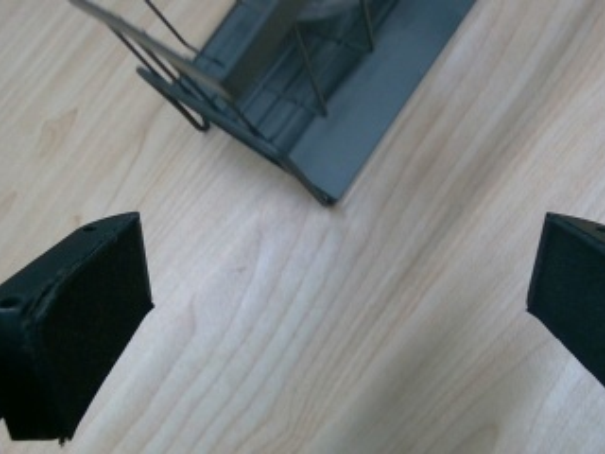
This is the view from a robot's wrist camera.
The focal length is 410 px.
point (575, 156) or point (121, 199) nearer to camera
Point (575, 156)
From this vantage point, how far off is point (269, 424) in cm?
17.5 centimetres
From the camera, how far is point (490, 87) in cm?
18.3 centimetres
